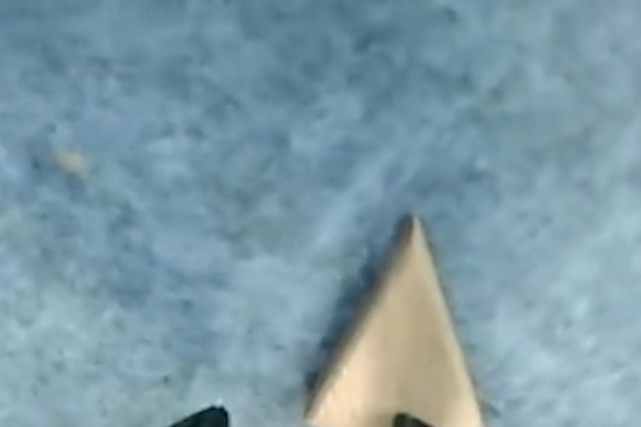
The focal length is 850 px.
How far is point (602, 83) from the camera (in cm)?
10.0
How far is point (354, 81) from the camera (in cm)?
10.3
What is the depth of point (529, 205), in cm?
10.8
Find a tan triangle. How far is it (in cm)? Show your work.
Position in the image: (405, 343)
Opposite edges: (310, 389), (459, 342)
Apparent size = √((459 - 310)² + (389 - 342)²) = 156 px
Actual size ≈ 2.3 cm
Distance = focal length · actual size / apparent size = 850 · 2.3 / 156 = 12.5 cm
